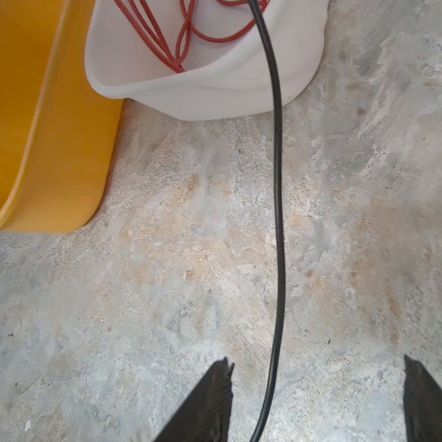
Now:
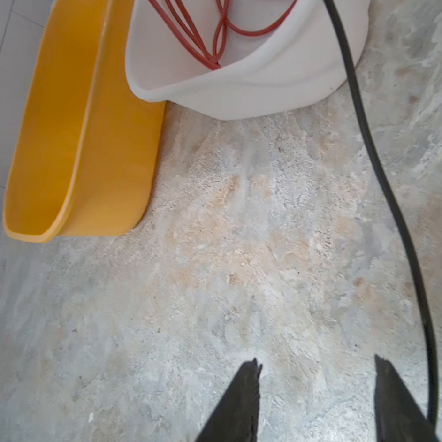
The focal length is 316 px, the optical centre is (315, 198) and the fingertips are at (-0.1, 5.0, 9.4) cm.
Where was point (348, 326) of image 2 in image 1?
[299, 313]
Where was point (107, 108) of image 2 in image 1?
[61, 102]
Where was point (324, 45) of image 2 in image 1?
[283, 58]
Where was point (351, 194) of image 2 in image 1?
[305, 194]
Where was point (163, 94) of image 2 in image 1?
[124, 91]
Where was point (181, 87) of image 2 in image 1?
[144, 86]
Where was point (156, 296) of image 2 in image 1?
[108, 295]
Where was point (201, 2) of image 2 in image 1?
[166, 5]
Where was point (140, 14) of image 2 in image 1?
[102, 12]
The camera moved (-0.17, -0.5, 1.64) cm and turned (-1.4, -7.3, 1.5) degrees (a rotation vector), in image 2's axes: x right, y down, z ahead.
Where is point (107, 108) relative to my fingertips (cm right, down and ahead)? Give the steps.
Match in image 1: (61, 102)
Lens distortion: small
Without the rotation = (61, 102) rotated by (1.4, 7.3, -1.5) degrees = (118, 108)
Parallax in x = 118 - 107 = 11 px
Pixels from centre = 118 - 315 = -197 px
Depth = (focal length * move right - pixels from centre * move ahead) / parallax = (316 * (-0.17) - (-197) * 1.64) / 11 = (-53.72 - (-323.08)) / 11 = 269.36 / 11 = 24.5 cm
Right of the camera: about -16.1 cm
Down from the camera: about -6.6 cm
Offset = (right, down, depth) - fingertips = (-16.1, -6.6, 24.5) - (-0.1, 5.0, 9.4) = (-16.0, -11.6, 15.1) cm
Between the fingers? no
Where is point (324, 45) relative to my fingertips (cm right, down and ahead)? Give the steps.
Match in image 1: (283, 58)
Lens distortion: small
Without the rotation = (283, 58) rotated by (1.4, 7.3, -1.5) degrees = (319, 50)
Parallax in x = 319 - 324 = -5 px, too small to triangulate
Estimated depth: about 15.1 cm
Right of the camera: about 0.4 cm
Down from the camera: about -6.9 cm
Offset = (right, down, depth) - fingertips = (0.4, -6.9, 15.1) - (-0.1, 5.0, 9.4) = (0.5, -11.9, 5.7) cm
Between the fingers? no
